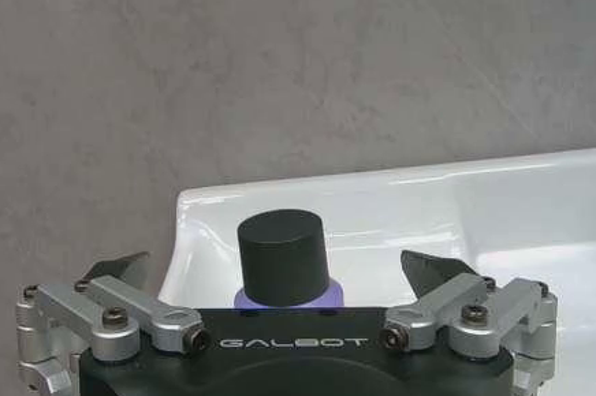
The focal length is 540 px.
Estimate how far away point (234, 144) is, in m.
0.432
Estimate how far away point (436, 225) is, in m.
0.400
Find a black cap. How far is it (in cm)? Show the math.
Location: (283, 261)
Opposite edges: (241, 263), (324, 253)
Size in pixels = sqrt((324 - 241)**2 + (263 - 253)**2) = 84 px
True size ~ 3.3 cm
Depth = focal length * true size / size in pixels = 540 * 3.3 / 84 = 21.2 cm
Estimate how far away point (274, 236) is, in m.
0.205
